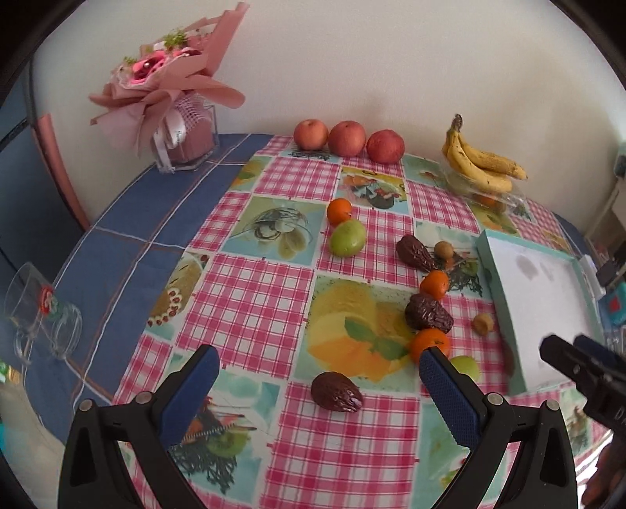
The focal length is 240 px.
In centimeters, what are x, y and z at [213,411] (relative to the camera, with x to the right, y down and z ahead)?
(-9.1, 11.8, 17.1)

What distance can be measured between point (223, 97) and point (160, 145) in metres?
0.147

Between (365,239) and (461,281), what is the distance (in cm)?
13.9

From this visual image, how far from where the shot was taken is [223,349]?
20.8 cm

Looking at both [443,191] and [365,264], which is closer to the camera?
[365,264]

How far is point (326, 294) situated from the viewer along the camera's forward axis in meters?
0.250

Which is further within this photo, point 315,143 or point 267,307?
point 315,143

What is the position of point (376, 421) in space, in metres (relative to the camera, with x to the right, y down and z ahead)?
(0.051, 0.125, 0.175)

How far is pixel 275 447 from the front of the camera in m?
0.157

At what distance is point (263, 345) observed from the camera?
21.3 centimetres

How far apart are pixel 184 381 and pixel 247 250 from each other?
0.221 meters

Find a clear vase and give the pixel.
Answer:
(183, 137)

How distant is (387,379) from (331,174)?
1.046 ft

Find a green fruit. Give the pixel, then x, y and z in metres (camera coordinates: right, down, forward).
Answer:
[346,237], at (0.032, -0.041, 0.257)

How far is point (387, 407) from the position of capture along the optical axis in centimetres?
18.3

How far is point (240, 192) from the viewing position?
348mm

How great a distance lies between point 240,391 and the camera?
0.186 m

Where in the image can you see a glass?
(42, 313)

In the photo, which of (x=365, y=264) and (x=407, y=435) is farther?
(x=365, y=264)

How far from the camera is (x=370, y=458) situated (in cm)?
15.3
